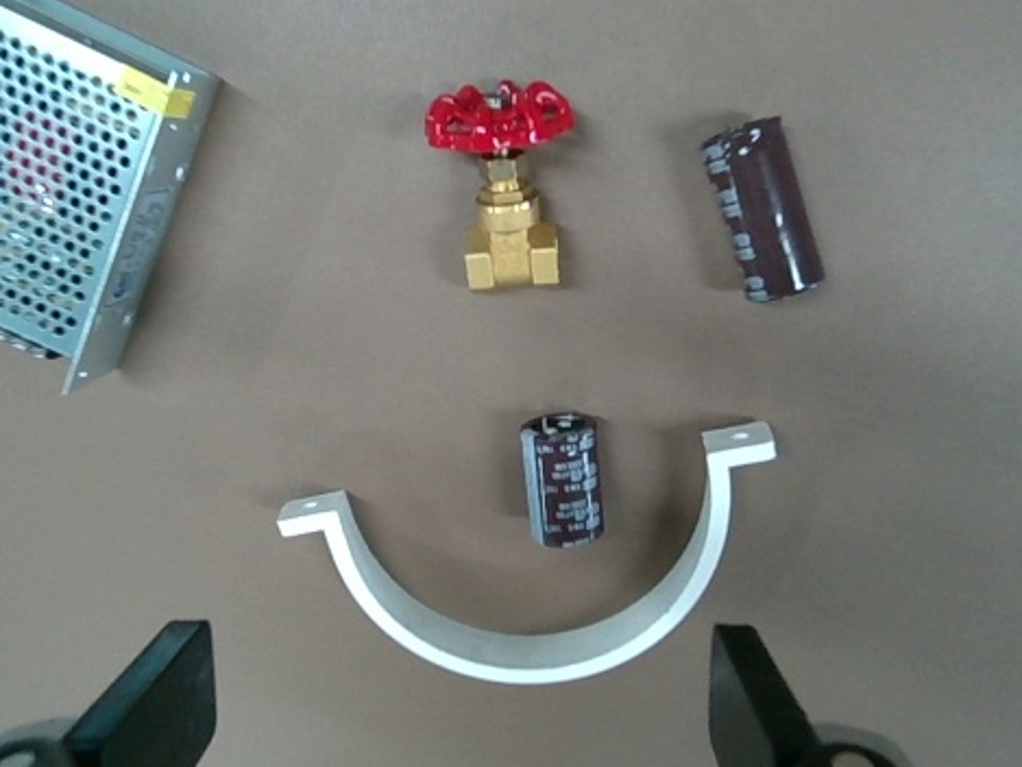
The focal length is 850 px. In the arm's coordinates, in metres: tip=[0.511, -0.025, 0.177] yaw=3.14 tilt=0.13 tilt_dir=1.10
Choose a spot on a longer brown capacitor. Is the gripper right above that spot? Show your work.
Longer brown capacitor: pixel (765, 212)
Spot straight below the gripper: (516, 409)
Gap right in the picture ≈ 0.091 m
Gap up in the picture ≈ 0.080 m
Picture right, in the arm's axes = (cos(yaw), sin(yaw)) = (cos(3.14), sin(3.14)) = (-1.000, 0.002)
Picture up, in the arm's axes = (-sin(yaw), cos(yaw)) = (-0.002, -1.000)
Move = gap right · picture right + gap up · picture up = 0.091 · (-1.000, 0.002) + 0.080 · (-0.002, -1.000) = (-0.091, -0.080) m
Goal = tip + move = (0.511, -0.025) + (-0.091, -0.080) = (0.420, -0.105) m
Length of the move = √((-0.091)² + (-0.080)²) = 0.121 m
Lined up (within 0.02 m)? 0.121 ≥ 0.02, so no
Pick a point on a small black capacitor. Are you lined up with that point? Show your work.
Small black capacitor: pixel (561, 476)
Spot straight below the gripper: (516, 409)
Gap right in the picture ≈ 0.018 m
Gap up in the picture ≈ -0.019 m
Picture right, in the arm's axes = (cos(yaw), sin(yaw)) = (cos(3.14), sin(3.14)) = (-1.000, 0.002)
Picture up, in the arm's axes = (-sin(yaw), cos(yaw)) = (-0.002, -1.000)
Move = gap right · picture right + gap up · picture up = 0.018 · (-1.000, 0.002) + (-0.019) · (-0.002, -1.000) = (-0.018, 0.019) m
Goal = tip + move = (0.511, -0.025) + (-0.018, 0.019) = (0.493, -0.006) m
Length of the move = √((-0.018)² + 0.019²) = 0.026 m
Lined up (within 0.02 m)? 0.026 ≥ 0.02, so no
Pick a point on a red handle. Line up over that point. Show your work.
Red handle: pixel (504, 123)
Spot straight below the gripper: (516, 409)
Gap right in the picture ≈ 0.001 m
Gap up in the picture ≈ 0.111 m
Picture right, in the arm's axes = (cos(yaw), sin(yaw)) = (cos(3.14), sin(3.14)) = (-1.000, 0.002)
Picture up, in the arm's axes = (-sin(yaw), cos(yaw)) = (-0.002, -1.000)
Move = gap right · picture right + gap up · picture up = 0.001 · (-1.000, 0.002) + 0.111 · (-0.002, -1.000) = (-0.001, -0.111) m
Goal = tip + move = (0.511, -0.025) + (-0.001, -0.111) = (0.510, -0.136) m
Length of the move = √((-0.001)² + (-0.111)²) = 0.111 m
Already lined up (within 0.02 m)? 0.111 ≥ 0.02, so no
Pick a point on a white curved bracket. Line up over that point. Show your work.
White curved bracket: pixel (528, 654)
Spot straight below the gripper: (516, 409)
Gap right in the picture ≈ 0.003 m
Gap up in the picture ≈ -0.106 m
Picture right, in the arm's axes = (cos(yaw), sin(yaw)) = (cos(3.14), sin(3.14)) = (-1.000, 0.002)
Picture up, in the arm's axes = (-sin(yaw), cos(yaw)) = (-0.002, -1.000)
Move = gap right · picture right + gap up · picture up = 0.003 · (-1.000, 0.002) + (-0.106) · (-0.002, -1.000) = (-0.003, 0.106) m
Goal = tip + move = (0.511, -0.025) + (-0.003, 0.106) = (0.508, 0.081) m
Length of the move = √((-0.003)² + 0.106²) = 0.106 m
Already lined up (within 0.02 m)? 0.106 ≥ 0.02, so no
